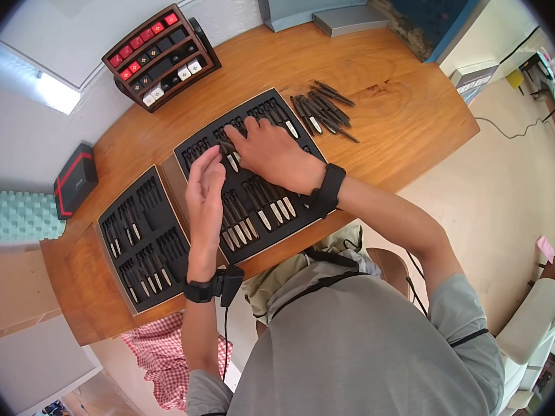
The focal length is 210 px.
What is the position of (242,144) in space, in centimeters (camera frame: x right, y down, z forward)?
(-5.0, -9.0, 29.2)

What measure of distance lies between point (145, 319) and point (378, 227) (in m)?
0.51

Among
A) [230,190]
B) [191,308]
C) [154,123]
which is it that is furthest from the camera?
[154,123]

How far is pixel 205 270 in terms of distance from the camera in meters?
0.27

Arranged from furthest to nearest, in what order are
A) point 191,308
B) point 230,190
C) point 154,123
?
point 154,123
point 230,190
point 191,308

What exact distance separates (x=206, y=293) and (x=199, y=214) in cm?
11.5

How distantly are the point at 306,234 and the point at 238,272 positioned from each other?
12.7 centimetres

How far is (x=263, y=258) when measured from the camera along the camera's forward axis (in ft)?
1.17

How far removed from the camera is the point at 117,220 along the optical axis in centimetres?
36.8

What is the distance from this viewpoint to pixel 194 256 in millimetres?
265

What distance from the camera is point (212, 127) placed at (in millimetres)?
357

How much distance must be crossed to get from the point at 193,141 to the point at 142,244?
22.9cm

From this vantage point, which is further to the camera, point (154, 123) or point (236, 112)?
point (154, 123)

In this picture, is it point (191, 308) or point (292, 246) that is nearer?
point (191, 308)

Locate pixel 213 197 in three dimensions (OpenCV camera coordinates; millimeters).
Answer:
(-78, -14, 254)

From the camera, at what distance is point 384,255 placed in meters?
0.62

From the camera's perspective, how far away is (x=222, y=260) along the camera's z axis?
34.3 centimetres

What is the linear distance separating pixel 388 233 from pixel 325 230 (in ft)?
0.40

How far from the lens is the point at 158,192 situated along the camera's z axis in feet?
1.20

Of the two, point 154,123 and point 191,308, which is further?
point 154,123

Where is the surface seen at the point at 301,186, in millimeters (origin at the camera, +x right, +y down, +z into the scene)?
(30, -26, 259)

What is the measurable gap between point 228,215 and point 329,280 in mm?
282

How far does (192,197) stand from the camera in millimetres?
260
